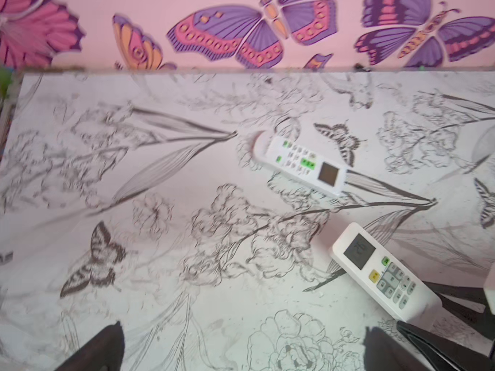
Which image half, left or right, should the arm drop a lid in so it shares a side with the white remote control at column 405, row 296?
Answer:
right
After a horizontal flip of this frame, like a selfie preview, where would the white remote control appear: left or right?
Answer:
left
